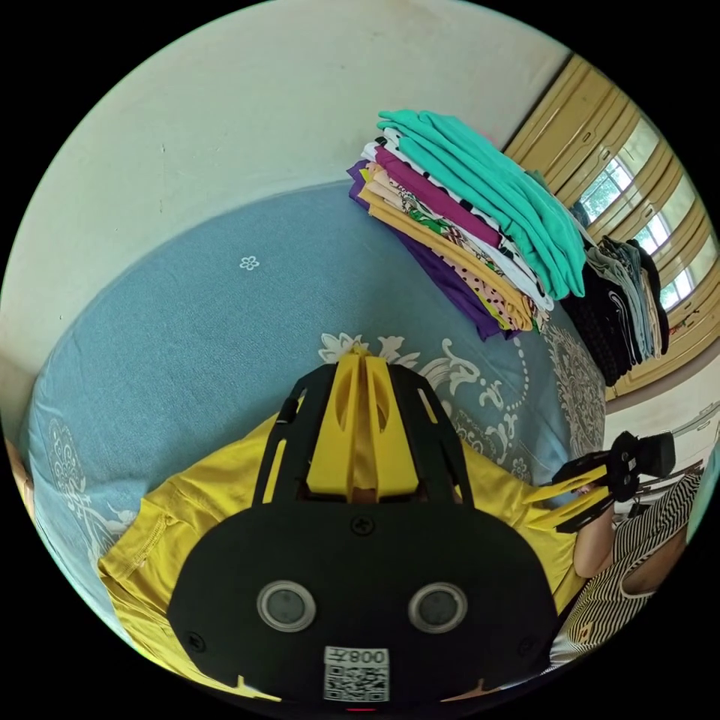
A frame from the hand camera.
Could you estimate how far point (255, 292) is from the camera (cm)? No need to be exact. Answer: 24
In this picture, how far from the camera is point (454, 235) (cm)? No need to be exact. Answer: 27
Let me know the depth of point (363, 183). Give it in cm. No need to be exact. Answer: 32
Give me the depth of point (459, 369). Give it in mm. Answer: 300
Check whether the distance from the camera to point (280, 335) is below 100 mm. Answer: no
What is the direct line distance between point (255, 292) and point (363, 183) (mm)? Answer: 307
